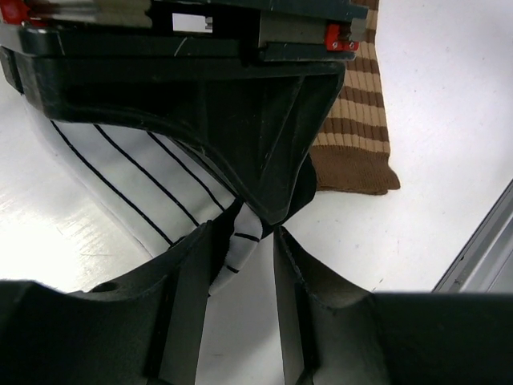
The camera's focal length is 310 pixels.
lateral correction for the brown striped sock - right
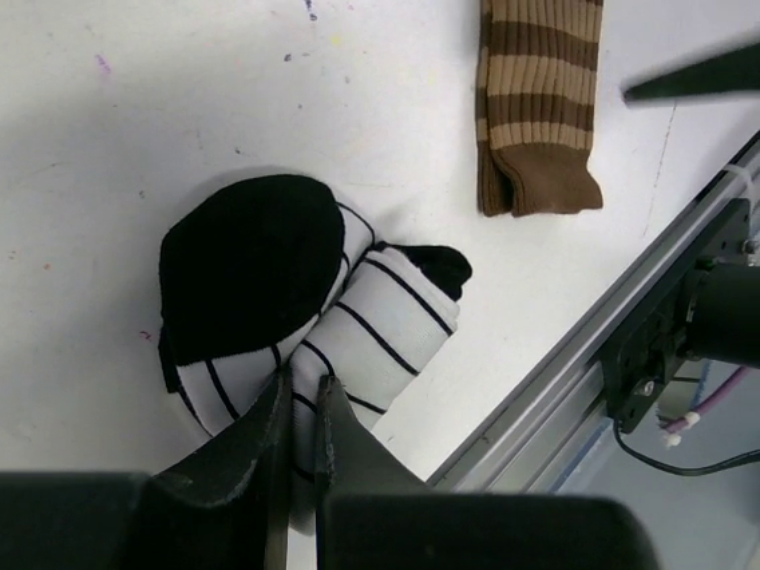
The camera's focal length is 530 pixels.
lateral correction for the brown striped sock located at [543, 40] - right
